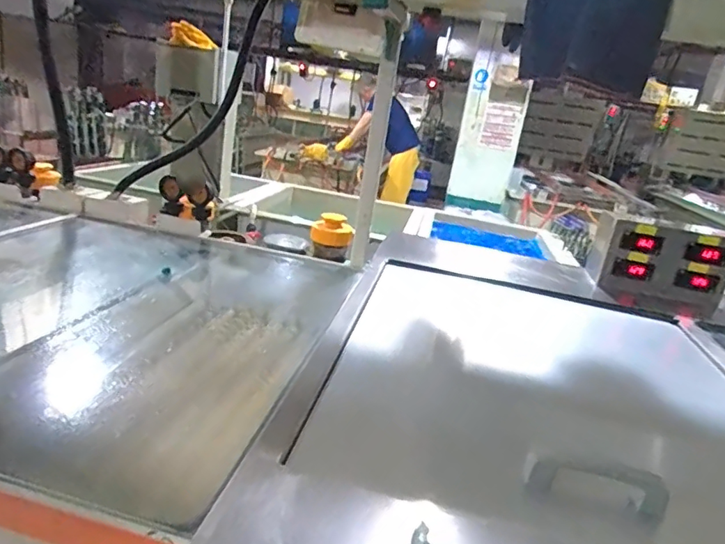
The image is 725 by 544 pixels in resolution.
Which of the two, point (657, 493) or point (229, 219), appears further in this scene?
point (229, 219)

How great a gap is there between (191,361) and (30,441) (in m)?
0.431

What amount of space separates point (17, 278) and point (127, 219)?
542 mm

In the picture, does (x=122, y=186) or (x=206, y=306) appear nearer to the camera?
(x=206, y=306)

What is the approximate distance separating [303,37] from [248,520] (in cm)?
125.6

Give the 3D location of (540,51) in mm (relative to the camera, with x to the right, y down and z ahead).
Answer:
(402, -502, 1170)

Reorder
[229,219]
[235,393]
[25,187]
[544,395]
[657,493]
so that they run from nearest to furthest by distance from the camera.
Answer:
[657,493] → [544,395] → [235,393] → [25,187] → [229,219]

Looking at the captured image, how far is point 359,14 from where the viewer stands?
1322mm

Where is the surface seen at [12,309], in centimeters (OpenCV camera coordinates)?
(-61.4, 6.6, 87.0)

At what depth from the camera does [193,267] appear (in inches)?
50.23

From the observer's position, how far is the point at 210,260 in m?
1.336

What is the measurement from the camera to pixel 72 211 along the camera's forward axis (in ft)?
4.568

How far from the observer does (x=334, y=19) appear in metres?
1.335

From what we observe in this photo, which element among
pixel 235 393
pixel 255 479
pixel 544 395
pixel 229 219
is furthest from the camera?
pixel 229 219

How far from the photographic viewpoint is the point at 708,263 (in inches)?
52.24

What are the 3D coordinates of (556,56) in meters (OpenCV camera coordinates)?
(0.438, -0.489, 1.172)

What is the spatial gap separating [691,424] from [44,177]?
73.07 inches

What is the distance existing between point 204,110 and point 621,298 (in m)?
2.128

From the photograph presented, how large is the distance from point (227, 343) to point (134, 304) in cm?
25.0

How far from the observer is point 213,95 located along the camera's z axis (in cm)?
253.2

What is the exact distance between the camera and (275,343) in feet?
3.786

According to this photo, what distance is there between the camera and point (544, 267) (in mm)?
1504

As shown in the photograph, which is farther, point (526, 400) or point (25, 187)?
point (25, 187)
